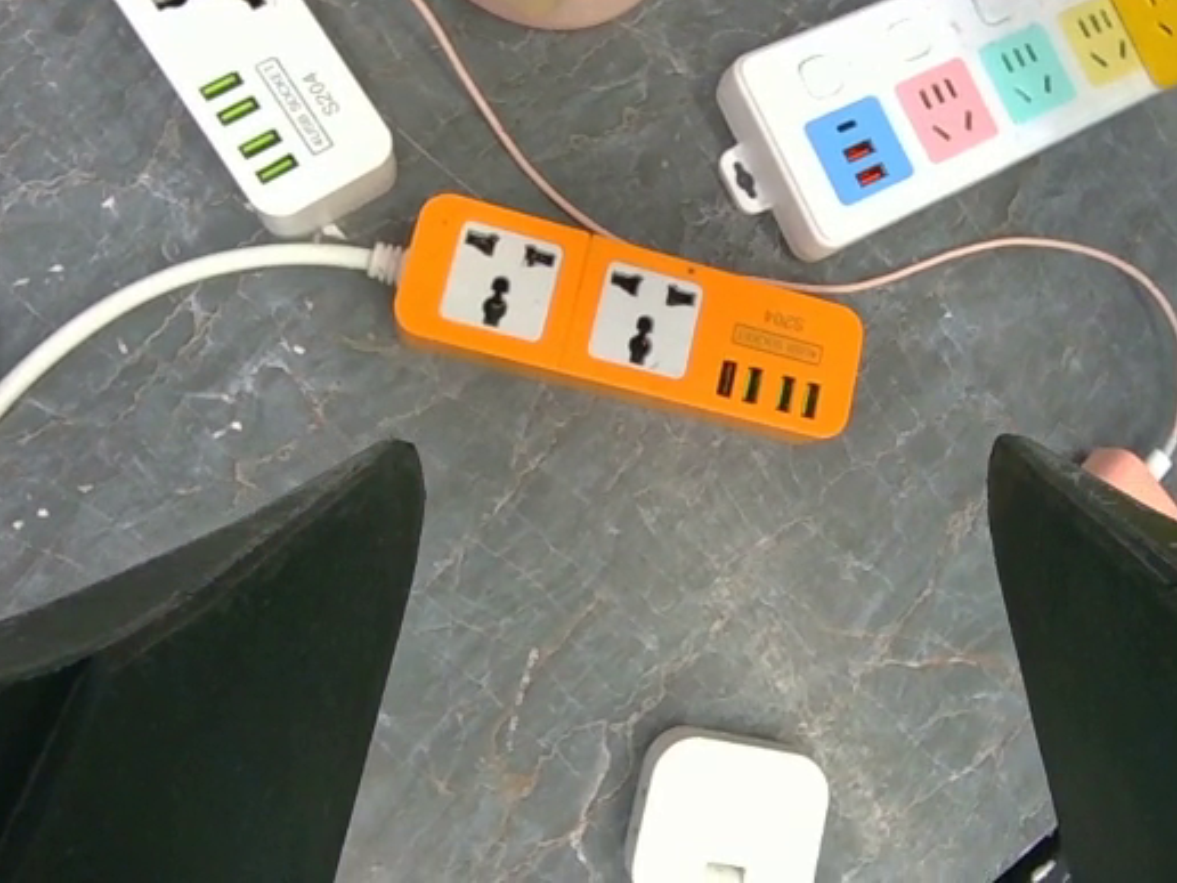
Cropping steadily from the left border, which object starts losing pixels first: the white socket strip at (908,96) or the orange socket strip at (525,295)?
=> The orange socket strip.
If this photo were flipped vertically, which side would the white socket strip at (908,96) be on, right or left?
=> Right.
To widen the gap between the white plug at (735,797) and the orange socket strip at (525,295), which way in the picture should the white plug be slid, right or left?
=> Right.
